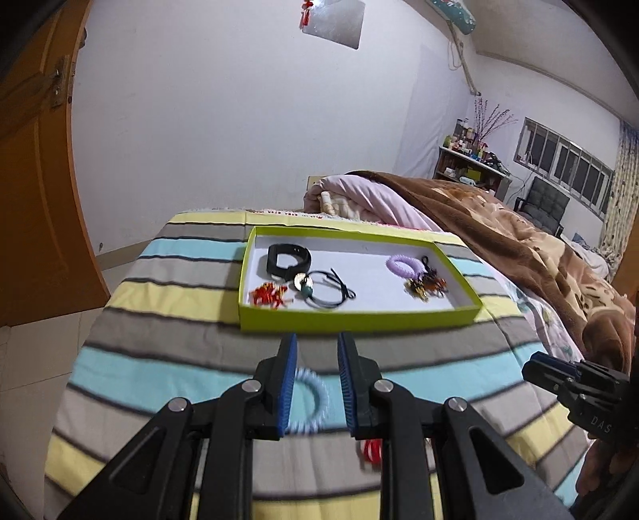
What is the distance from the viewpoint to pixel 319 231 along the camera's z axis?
329 mm

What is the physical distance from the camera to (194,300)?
0.768 feet

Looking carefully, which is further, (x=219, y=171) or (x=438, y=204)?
(x=219, y=171)

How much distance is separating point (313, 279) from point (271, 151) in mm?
1117

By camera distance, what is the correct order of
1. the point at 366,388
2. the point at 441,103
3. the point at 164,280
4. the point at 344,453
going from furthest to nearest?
1. the point at 441,103
2. the point at 164,280
3. the point at 344,453
4. the point at 366,388

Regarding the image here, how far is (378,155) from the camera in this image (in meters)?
1.58

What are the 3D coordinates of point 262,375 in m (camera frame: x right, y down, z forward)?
(-0.020, 0.038, 0.086)

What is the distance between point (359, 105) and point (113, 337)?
161.7 cm

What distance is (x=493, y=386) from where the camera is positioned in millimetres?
193

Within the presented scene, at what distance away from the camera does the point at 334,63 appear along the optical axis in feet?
3.24

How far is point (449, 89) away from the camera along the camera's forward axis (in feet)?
5.01

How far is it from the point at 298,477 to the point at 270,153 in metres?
1.32

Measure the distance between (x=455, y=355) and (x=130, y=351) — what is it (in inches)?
12.75

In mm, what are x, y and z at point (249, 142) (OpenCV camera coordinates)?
(-330, -663, 1069)

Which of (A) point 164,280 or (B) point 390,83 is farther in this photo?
(B) point 390,83

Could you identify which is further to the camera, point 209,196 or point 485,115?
point 485,115

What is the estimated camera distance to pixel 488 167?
1.65 metres

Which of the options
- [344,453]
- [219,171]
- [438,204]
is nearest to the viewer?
[344,453]

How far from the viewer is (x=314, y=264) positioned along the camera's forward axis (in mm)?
316

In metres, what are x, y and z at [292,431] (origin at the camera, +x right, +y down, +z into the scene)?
(-0.017, 0.111, 0.149)

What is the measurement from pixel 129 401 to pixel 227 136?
117.7cm

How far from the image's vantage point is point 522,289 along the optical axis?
453mm

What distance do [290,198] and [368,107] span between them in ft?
2.62
